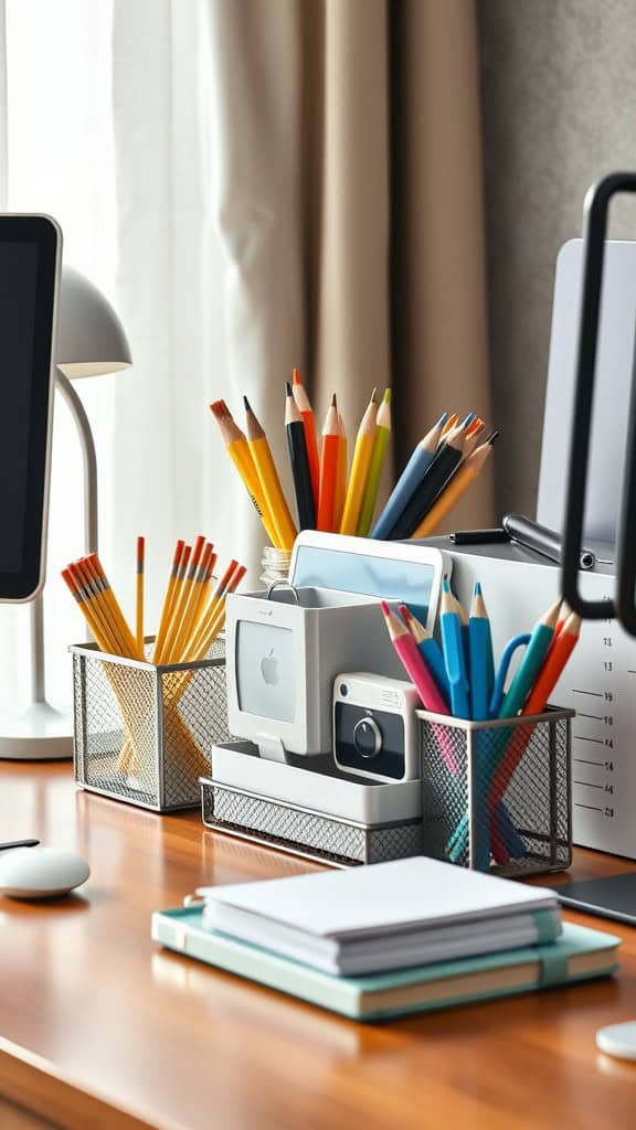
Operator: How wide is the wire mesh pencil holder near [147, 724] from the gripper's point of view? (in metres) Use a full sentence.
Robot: The wire mesh pencil holder near [147, 724] is approximately 0.09 meters in width.
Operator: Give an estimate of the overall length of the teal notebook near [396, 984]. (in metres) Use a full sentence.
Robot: The longest visible dimension of the teal notebook near [396, 984] is 0.19 meters.
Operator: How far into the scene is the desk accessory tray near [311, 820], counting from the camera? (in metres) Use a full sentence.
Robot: The z-distance from the camera to the desk accessory tray near [311, 820] is 1.24 meters.
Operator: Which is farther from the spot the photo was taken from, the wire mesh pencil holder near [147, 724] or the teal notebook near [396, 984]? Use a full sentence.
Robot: Comparing how far the wire mesh pencil holder near [147, 724] and the teal notebook near [396, 984] are from the camera, the farther is the wire mesh pencil holder.
